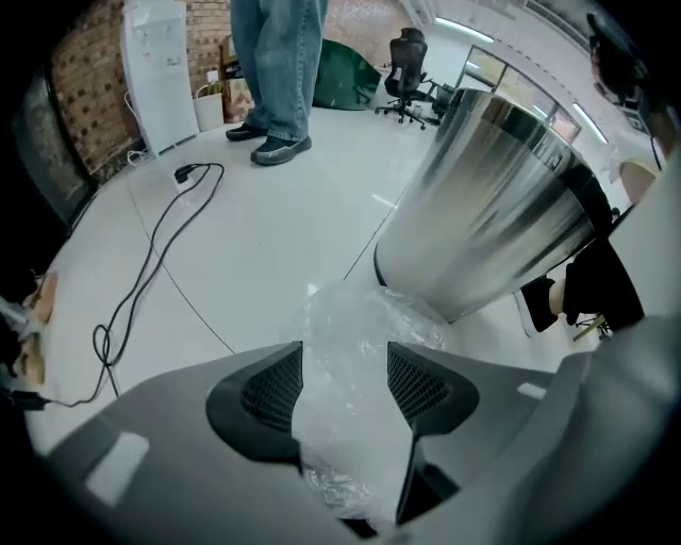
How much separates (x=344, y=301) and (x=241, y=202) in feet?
1.145

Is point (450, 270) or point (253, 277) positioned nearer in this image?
point (450, 270)

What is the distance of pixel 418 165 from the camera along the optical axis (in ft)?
2.301

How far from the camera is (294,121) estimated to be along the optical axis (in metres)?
0.404

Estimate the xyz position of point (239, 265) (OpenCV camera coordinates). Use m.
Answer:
(-0.190, -0.004, 0.269)

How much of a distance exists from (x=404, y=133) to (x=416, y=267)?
60.29 inches

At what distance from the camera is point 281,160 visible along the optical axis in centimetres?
46.1

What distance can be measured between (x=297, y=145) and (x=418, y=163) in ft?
2.041

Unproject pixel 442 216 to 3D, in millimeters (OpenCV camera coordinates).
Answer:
(123, -63, 175)

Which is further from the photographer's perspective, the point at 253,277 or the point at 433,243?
the point at 253,277

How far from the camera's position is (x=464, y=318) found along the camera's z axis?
0.295m

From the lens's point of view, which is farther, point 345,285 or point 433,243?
point 345,285

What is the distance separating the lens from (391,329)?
0.839 ft

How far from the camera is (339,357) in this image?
0.735 feet

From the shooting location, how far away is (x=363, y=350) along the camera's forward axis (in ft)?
0.767

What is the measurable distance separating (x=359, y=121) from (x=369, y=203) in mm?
1177

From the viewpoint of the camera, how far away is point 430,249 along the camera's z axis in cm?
20.3

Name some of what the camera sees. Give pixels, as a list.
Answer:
- bag (346, 426)
